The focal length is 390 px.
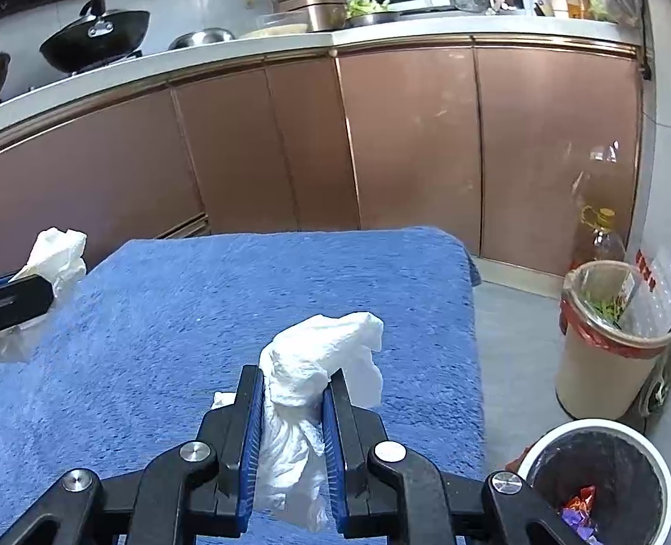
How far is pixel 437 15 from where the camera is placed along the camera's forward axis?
1.24 meters

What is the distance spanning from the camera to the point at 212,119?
0.80m

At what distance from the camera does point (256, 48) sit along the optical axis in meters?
0.83

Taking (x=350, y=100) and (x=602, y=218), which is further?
(x=350, y=100)

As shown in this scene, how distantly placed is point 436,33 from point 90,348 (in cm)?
104.1

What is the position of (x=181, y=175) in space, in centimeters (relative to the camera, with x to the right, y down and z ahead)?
(-32.8, -21.3, 76.6)

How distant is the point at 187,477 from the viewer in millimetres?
65

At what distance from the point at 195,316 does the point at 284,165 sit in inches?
27.31

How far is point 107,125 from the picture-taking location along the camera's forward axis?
601 mm

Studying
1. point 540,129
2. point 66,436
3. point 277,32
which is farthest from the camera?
point 277,32

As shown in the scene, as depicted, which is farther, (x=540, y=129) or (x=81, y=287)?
(x=540, y=129)

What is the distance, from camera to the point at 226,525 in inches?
2.43

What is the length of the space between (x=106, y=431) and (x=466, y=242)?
3.589 ft

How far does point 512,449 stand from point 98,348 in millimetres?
763

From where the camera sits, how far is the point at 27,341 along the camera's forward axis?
0.14 m

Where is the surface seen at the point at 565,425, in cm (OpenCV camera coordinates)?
(31.9, 20.2, 42.8)

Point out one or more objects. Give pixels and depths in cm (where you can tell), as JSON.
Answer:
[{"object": "yellow-capped oil bottle", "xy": [598, 238], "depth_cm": 78.9}, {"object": "bulkier crumpled white paper tissue", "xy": [314, 354], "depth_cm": 10.9}, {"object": "dark liner", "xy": [602, 497]}]

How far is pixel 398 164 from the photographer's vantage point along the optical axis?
1159mm
